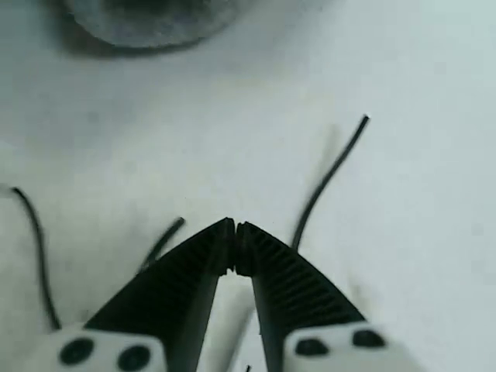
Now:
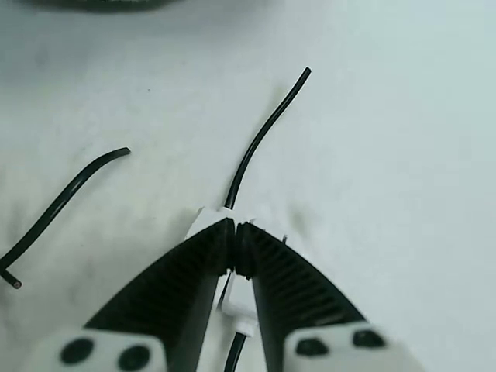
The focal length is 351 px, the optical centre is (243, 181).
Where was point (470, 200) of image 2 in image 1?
out of view
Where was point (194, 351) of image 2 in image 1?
on the gripper
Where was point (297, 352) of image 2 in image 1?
on the gripper
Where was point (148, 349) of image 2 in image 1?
on the gripper
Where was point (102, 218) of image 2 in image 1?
hidden
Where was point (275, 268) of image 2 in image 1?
on the gripper
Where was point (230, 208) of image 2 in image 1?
hidden
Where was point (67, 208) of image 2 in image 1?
hidden
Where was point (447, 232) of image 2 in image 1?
out of view
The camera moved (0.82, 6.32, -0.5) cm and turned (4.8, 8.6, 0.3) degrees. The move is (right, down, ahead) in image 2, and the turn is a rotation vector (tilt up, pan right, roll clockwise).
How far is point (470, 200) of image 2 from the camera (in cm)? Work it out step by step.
Match in image 1: out of view, so can't triangulate
Depth ≈ 25.0 cm
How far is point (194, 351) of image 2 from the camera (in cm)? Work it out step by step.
Match in image 1: it moves with the camera, so can't triangulate
Depth ≈ 9.6 cm
